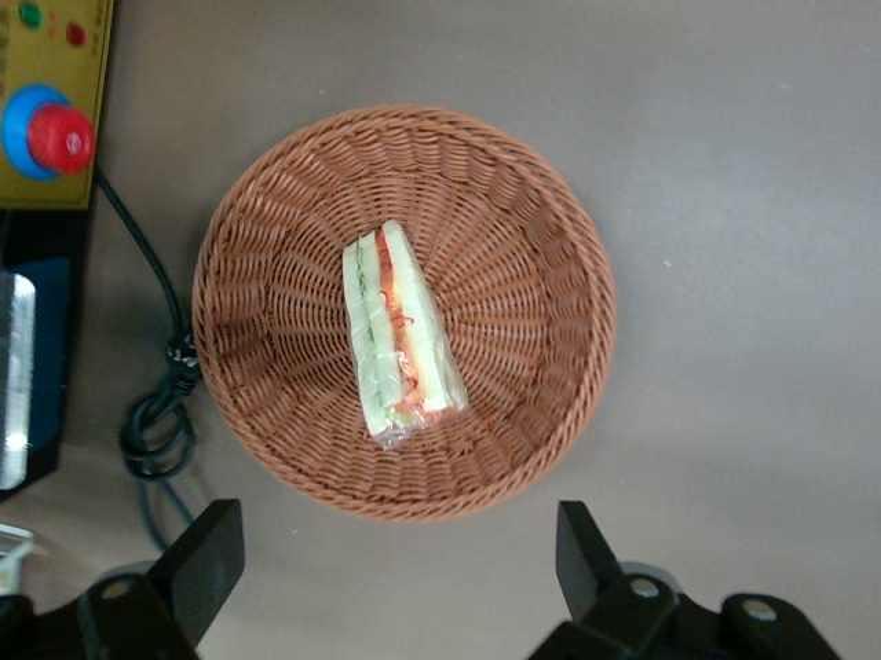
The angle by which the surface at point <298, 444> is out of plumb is 32 deg.
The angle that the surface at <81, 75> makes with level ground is 89 deg.
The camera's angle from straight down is 13 deg.
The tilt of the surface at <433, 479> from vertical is 30 deg.
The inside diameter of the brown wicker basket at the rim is 273 millimeters.
